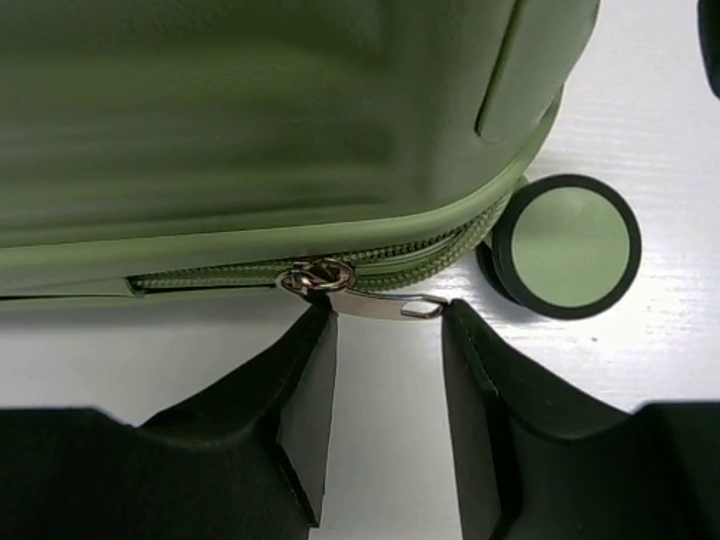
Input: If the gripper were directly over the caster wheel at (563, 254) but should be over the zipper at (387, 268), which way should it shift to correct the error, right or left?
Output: Left
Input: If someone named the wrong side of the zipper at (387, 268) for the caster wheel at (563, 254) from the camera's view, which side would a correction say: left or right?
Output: Right
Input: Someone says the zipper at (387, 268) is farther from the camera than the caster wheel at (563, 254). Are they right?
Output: No
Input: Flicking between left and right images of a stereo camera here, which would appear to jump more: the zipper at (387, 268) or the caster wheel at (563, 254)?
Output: The zipper
